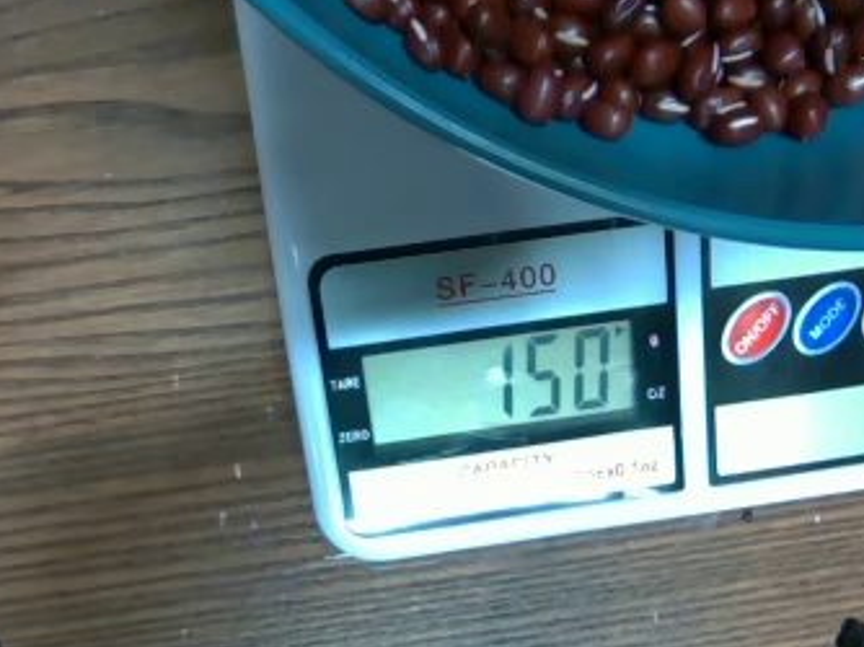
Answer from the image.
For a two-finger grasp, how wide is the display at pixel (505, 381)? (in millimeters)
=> 18 mm
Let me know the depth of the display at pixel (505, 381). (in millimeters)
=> 162 mm
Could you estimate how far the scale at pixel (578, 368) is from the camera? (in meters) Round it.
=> 0.16 m
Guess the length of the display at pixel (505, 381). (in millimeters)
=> 52 mm
